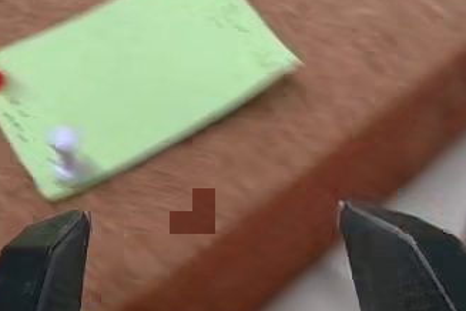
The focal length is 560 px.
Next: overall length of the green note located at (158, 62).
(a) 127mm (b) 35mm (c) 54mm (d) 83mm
(d)
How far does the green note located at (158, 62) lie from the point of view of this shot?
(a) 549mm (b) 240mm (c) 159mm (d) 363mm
(c)
